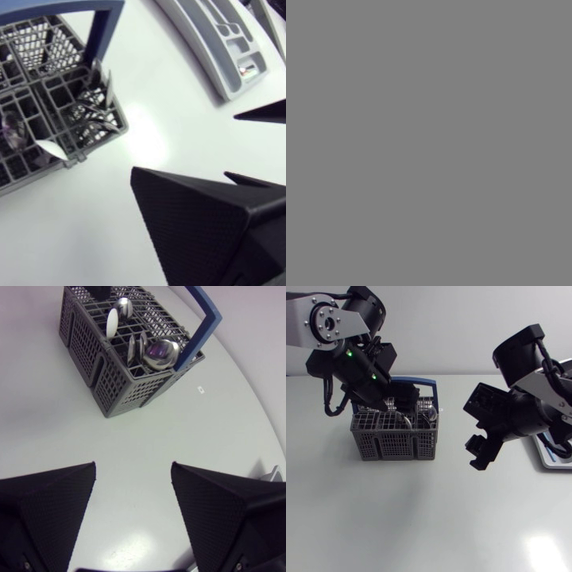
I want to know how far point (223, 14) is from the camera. Roughly 23.0 inches from the viewpoint.
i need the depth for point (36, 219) Maybe 9.9 inches.
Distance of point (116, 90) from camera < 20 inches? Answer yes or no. yes
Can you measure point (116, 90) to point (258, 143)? Roughly 14.6 inches in a straight line.
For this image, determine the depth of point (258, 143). 20.0 inches from the camera.
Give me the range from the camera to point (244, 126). 19.3 inches or so.
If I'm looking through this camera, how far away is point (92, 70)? It's roughly 6.7 inches from the lens.
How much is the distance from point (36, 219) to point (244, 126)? Best guess: 17.7 inches.
